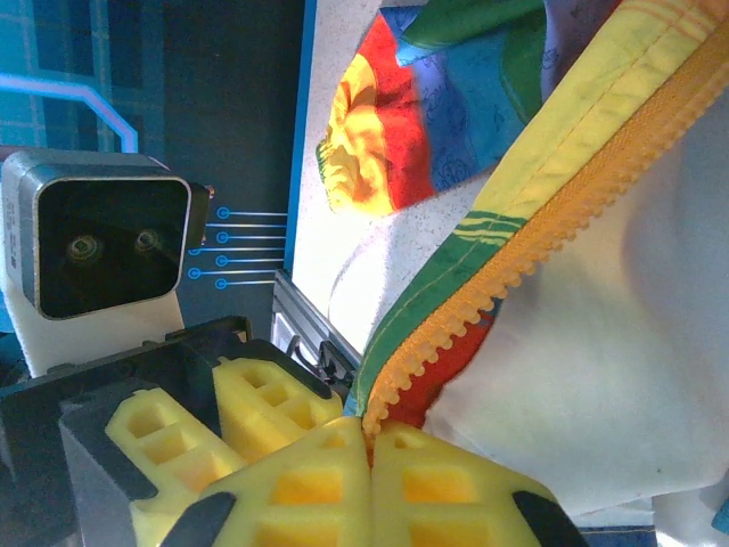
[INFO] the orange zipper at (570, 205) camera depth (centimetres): 8.9
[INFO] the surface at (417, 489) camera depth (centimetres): 7.2
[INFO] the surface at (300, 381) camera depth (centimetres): 14.2
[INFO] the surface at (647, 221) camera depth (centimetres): 19.1
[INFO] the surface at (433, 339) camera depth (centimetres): 8.7
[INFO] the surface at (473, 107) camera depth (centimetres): 31.1
